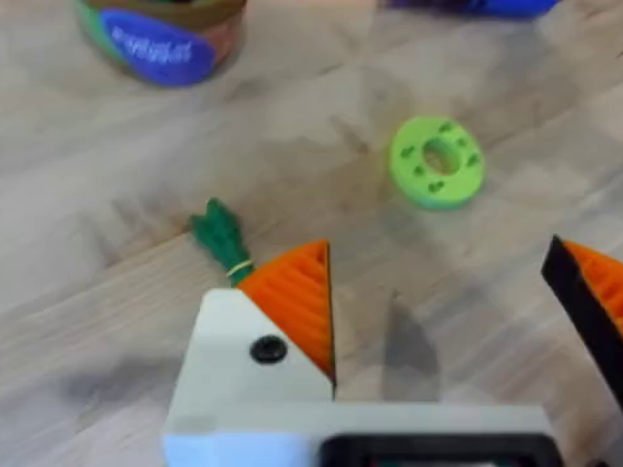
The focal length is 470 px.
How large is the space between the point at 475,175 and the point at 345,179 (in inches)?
4.75

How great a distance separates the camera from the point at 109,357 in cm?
32.3

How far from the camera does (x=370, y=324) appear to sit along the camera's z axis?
37.4 centimetres

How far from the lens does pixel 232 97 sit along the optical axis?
422 mm

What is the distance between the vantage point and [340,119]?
1.446 ft

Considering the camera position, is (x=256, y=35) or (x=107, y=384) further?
(x=256, y=35)

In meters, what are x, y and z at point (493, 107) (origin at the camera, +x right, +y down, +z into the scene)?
(0.194, -0.134, 0.495)

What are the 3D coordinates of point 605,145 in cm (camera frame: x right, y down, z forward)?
(32.8, -9.8, 51.4)

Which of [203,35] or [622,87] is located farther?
[622,87]

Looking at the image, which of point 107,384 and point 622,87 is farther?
point 622,87

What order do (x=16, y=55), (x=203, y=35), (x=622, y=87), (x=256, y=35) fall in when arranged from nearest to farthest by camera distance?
(x=203, y=35)
(x=16, y=55)
(x=256, y=35)
(x=622, y=87)

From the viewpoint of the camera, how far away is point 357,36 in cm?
48.7

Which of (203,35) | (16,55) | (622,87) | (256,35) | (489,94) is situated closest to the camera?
(203,35)

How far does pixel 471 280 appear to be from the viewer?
41.0 centimetres

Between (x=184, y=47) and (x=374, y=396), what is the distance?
0.302m

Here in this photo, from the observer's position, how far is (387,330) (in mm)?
375

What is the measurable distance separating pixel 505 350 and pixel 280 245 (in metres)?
0.209

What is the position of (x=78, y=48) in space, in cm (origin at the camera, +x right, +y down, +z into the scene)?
(-19.4, -15.4, 40.5)

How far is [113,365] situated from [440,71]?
1.354 feet

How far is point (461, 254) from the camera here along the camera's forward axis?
0.416 metres

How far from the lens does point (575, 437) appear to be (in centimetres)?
37.9

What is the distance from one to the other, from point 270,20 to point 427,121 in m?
0.183

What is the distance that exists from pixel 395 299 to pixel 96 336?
223 millimetres
